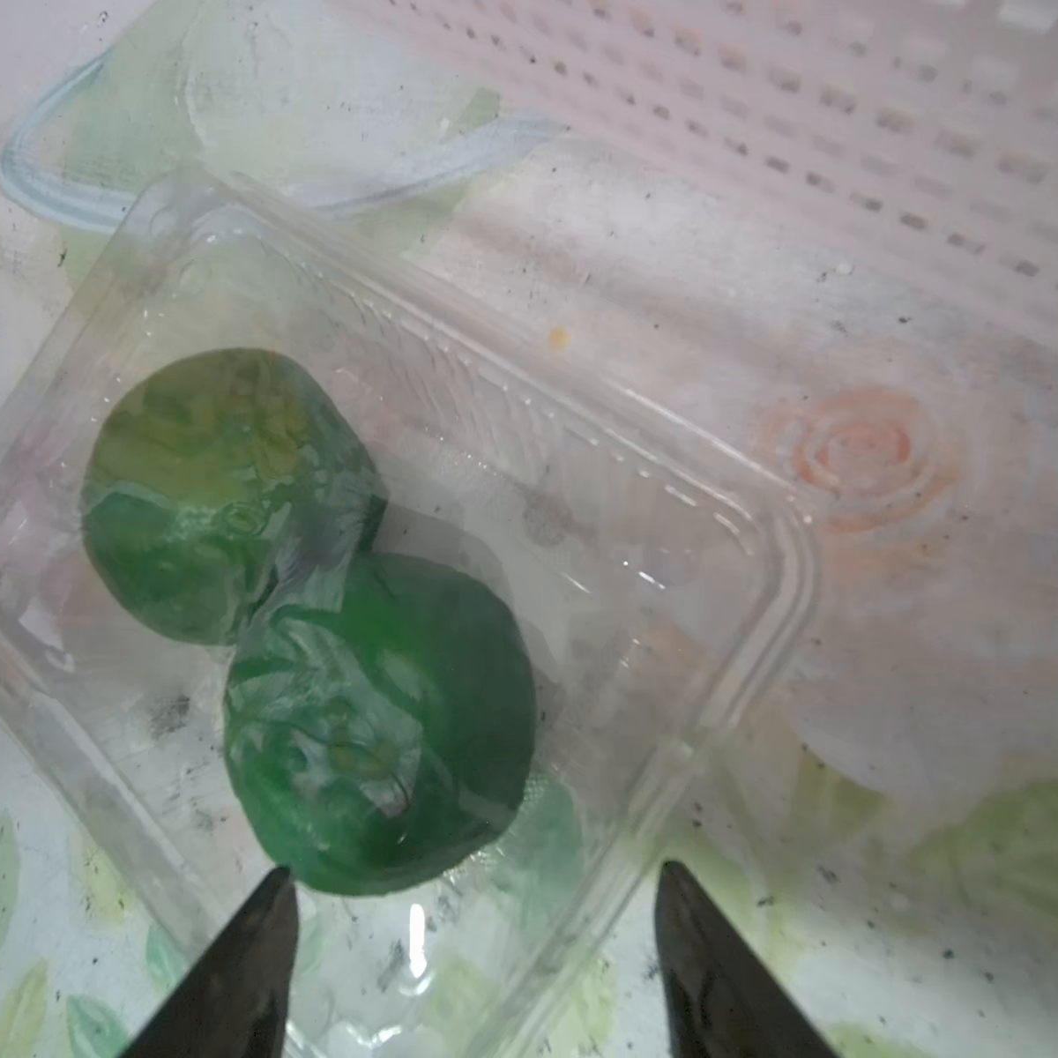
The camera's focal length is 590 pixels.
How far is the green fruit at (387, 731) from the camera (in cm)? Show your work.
Real span ≈ 6.5 cm
Opposite edges: (309, 585), (457, 862)
Span in pixels = √((457 - 309)² + (862 - 585)²) = 314 px
Distance = focal length · real span / span in pixels = 590 · 6.5 / 314 = 12.2 cm
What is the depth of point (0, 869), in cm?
20.4
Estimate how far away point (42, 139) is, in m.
0.27
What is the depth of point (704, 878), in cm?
14.7
